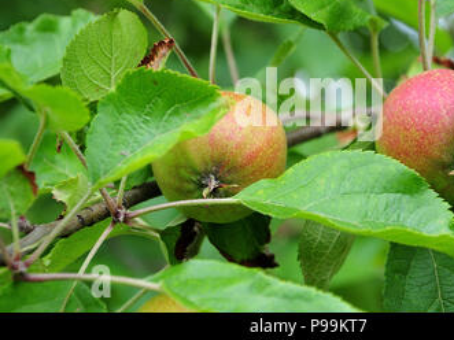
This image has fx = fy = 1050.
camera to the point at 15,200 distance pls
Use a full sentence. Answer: The estimated depth of the point at 15,200 from the camera is 35.6 centimeters.
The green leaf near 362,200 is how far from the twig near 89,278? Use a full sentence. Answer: The straight-line distance between the twig near 89,278 and the green leaf near 362,200 is 9.9 centimeters.
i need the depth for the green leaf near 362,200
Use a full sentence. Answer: Relative to the camera, the green leaf near 362,200 sits at a depth of 37.6 centimeters.
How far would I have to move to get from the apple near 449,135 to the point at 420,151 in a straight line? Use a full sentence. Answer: Measured point to point, the apple near 449,135 and the point at 420,151 are 1.3 centimeters apart.
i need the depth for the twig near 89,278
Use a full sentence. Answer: The distance from the camera to the twig near 89,278 is 35.5 centimeters.
